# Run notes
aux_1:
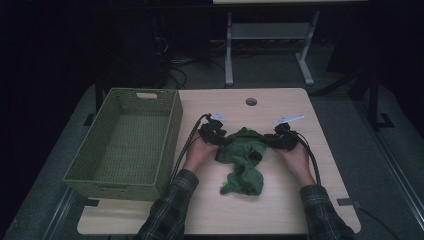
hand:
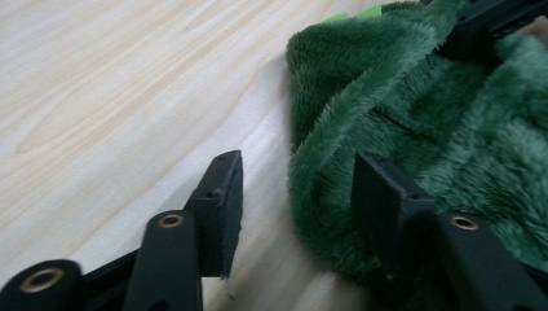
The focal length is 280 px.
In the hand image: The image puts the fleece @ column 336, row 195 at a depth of 4 inches.
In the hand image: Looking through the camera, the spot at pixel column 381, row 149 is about 5 inches away.
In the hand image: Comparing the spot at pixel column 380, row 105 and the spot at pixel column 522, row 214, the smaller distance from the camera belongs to the spot at pixel column 522, row 214.
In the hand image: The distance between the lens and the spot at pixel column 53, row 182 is 4 inches.
